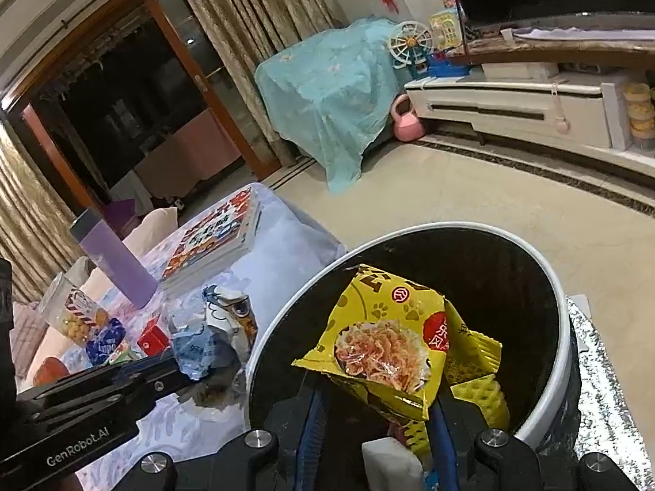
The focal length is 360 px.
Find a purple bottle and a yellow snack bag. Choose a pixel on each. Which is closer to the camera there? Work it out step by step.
Purple bottle: pixel (117, 258), depth ≈ 48.3 cm
Yellow snack bag: pixel (393, 339), depth ≈ 10.7 cm
Compare the depths: 10.7 < 48.3
Closer: yellow snack bag
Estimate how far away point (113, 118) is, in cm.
261.2
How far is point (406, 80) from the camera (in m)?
1.704
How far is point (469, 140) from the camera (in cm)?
158.4
